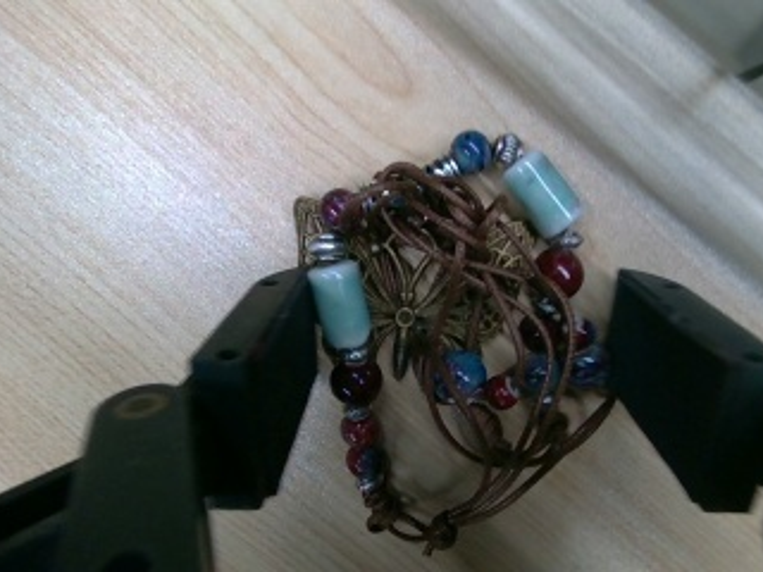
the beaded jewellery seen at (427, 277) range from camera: 4.1 inches.
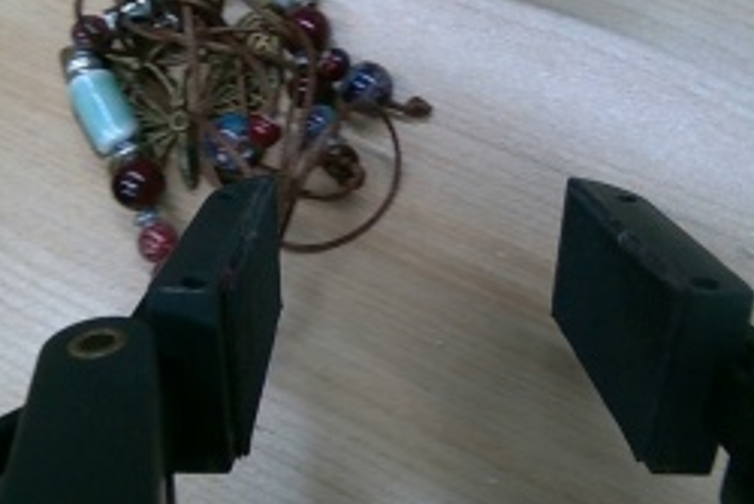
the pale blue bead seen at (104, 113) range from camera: 4.8 inches.
